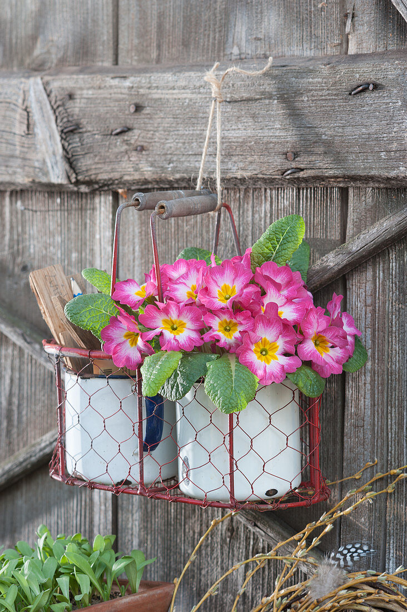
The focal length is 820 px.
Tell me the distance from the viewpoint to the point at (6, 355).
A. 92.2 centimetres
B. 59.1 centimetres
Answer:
A
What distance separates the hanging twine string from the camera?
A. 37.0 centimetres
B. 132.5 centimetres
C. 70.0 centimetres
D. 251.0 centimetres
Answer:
C
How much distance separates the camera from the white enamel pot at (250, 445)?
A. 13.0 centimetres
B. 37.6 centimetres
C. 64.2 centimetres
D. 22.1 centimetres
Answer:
C
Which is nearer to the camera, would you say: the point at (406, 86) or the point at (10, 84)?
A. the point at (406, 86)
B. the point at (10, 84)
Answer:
A
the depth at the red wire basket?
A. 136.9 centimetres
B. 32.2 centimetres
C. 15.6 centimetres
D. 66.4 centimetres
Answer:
D
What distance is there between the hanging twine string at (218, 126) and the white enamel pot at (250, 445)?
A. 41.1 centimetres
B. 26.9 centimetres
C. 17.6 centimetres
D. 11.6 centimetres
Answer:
B
